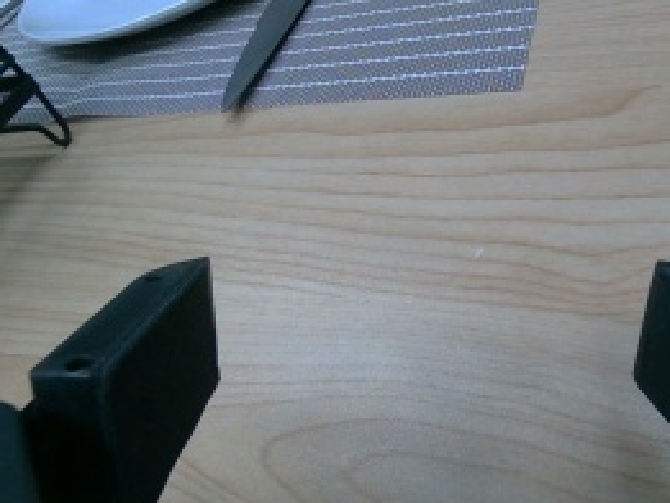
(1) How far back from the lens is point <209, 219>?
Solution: about 19.2 cm
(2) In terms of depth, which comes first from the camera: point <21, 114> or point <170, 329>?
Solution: point <170, 329>
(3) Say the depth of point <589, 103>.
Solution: about 16.7 cm
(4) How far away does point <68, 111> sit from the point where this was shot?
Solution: about 27.9 cm
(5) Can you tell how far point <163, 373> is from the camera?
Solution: about 8.2 cm
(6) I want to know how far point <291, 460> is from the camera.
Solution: about 12.5 cm
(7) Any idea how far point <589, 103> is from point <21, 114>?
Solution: about 27.1 cm
